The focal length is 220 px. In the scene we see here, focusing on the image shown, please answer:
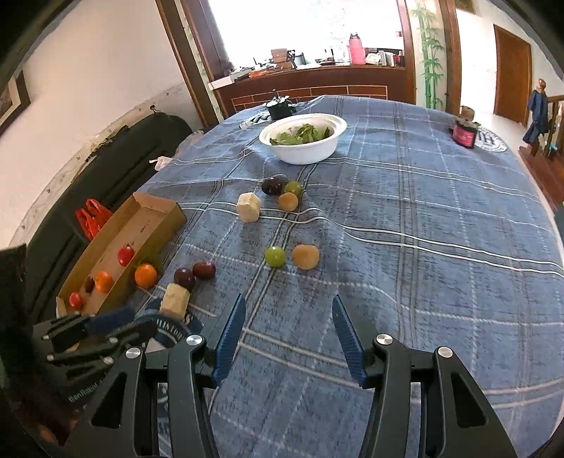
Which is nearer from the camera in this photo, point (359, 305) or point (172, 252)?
point (359, 305)

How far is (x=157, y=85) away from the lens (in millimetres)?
1142

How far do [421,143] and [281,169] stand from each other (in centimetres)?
28.6

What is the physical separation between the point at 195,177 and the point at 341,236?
0.341 m

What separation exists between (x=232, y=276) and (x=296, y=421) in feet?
0.539

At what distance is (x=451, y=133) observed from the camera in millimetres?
343

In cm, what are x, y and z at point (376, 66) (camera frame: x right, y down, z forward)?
(42.6, -84.9, 71.8)

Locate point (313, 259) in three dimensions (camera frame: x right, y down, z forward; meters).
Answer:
(0.025, 0.017, 0.213)

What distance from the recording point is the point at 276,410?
13.9cm

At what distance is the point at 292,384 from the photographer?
0.499 feet

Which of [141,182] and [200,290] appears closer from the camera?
[200,290]

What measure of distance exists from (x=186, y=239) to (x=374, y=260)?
25.1cm

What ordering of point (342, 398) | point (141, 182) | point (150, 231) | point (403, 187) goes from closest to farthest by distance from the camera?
1. point (342, 398)
2. point (403, 187)
3. point (150, 231)
4. point (141, 182)

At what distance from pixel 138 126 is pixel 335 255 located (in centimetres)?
153.3

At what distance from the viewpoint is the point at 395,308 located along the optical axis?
0.163 m

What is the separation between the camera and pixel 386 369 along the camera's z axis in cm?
5.9

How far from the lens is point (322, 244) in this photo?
233mm

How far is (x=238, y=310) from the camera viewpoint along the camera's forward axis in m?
0.104

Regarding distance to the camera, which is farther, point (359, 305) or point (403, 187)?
point (403, 187)

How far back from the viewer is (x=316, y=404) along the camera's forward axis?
0.447 feet

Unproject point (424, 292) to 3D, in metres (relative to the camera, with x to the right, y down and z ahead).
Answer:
(0.131, 0.048, 0.175)

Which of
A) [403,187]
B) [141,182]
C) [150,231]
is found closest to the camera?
[403,187]

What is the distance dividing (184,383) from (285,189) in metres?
0.267
